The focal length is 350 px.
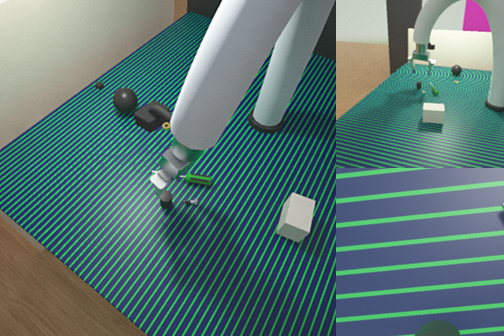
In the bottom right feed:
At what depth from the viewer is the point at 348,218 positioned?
20.2 cm

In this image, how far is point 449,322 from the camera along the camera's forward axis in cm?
19.2

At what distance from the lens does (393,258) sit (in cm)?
19.8

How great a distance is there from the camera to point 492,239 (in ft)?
0.61

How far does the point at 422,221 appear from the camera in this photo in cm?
19.5
